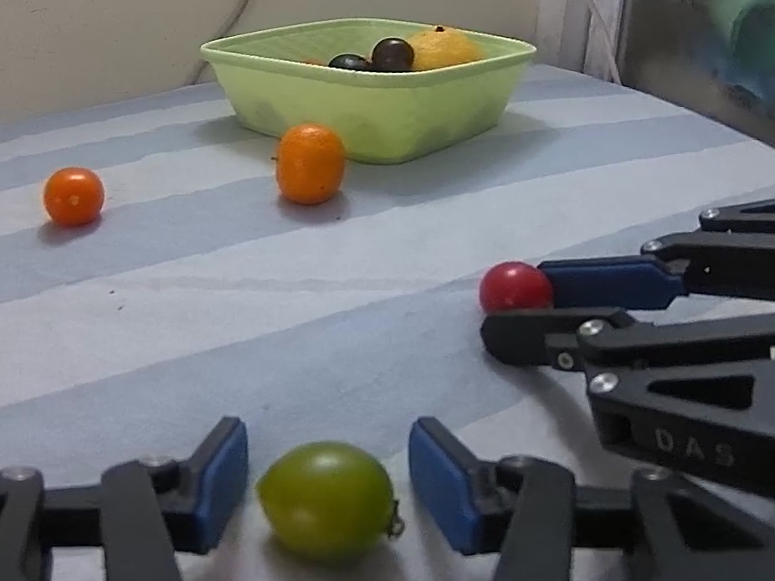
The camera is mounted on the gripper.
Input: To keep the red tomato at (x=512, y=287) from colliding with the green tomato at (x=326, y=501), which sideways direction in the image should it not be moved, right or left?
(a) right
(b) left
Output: b
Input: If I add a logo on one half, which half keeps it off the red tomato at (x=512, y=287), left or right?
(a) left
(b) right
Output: a
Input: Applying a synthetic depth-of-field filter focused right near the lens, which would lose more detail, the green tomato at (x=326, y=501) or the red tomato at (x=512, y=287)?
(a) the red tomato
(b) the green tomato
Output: a
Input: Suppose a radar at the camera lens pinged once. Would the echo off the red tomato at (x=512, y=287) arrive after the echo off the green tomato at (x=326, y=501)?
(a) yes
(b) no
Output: a
